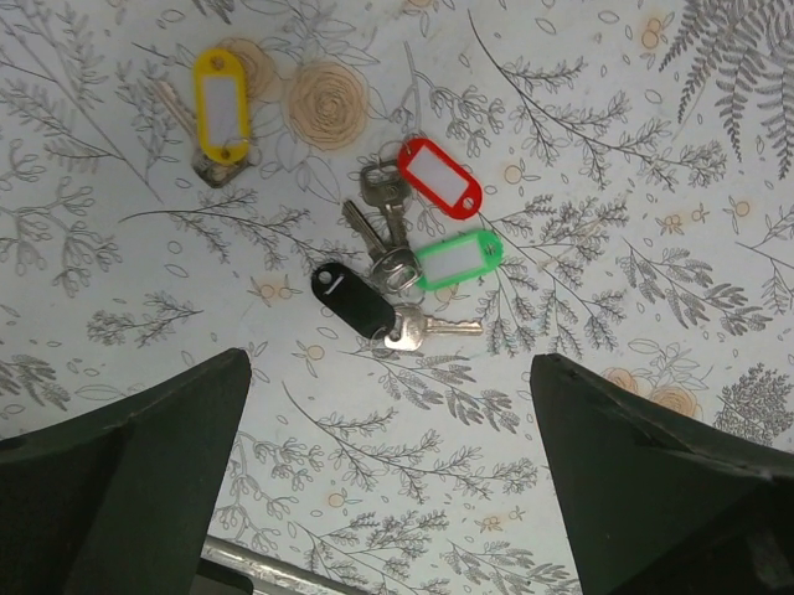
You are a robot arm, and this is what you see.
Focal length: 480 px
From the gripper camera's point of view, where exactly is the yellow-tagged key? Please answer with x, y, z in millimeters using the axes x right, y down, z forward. (-79, -88, 214)
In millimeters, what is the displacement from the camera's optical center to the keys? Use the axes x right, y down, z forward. (-1, -20, 243)
